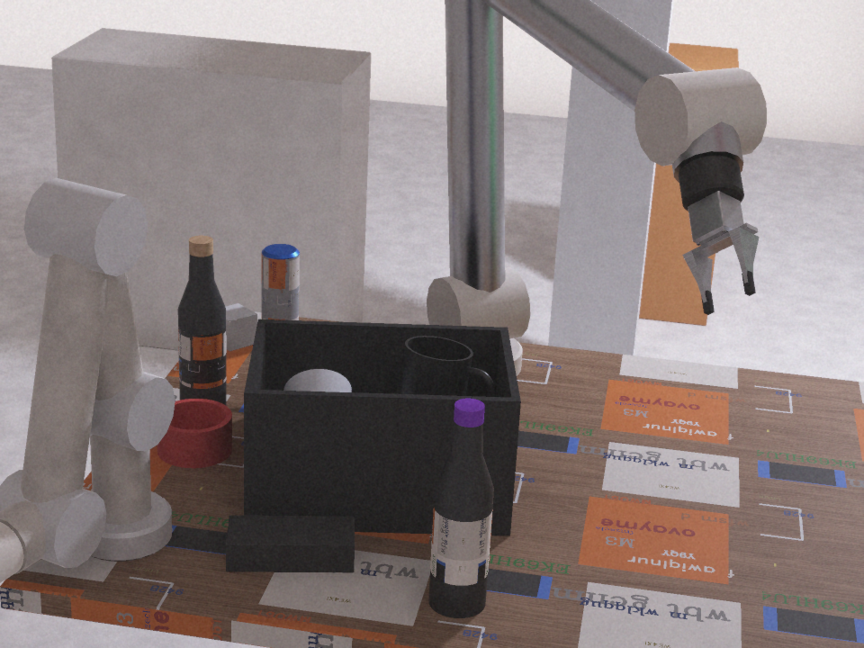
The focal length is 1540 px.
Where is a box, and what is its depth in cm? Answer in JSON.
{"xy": [290, 544], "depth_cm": 163.5}
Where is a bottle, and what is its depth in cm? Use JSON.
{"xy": [462, 519], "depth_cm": 153.8}
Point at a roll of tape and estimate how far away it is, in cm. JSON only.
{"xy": [197, 435], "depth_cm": 182.9}
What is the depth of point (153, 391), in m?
1.606
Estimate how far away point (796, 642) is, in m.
1.575
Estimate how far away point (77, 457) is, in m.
1.556
